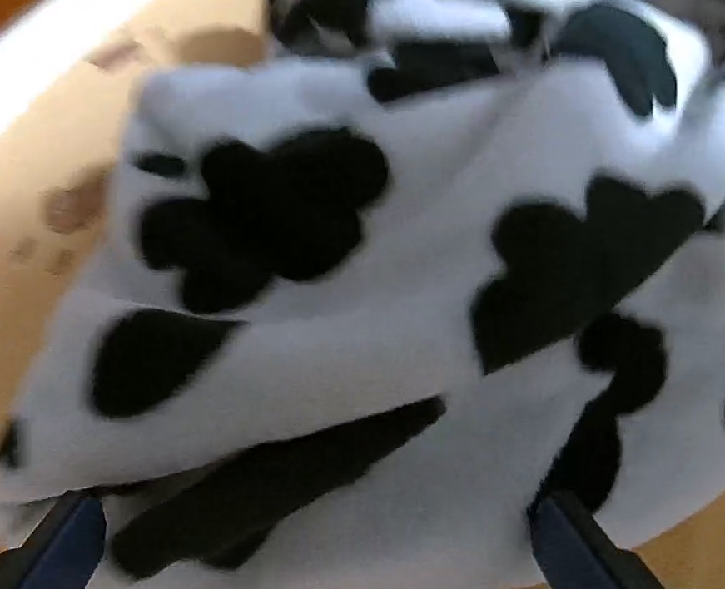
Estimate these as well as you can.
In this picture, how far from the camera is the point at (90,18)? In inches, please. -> about 12.2 inches
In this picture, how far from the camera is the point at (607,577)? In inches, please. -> about 2.7 inches
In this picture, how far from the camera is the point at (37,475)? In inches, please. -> about 3.7 inches
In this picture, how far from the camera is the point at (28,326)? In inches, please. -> about 6.1 inches
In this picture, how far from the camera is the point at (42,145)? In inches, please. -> about 8.6 inches
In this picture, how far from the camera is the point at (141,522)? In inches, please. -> about 3.8 inches
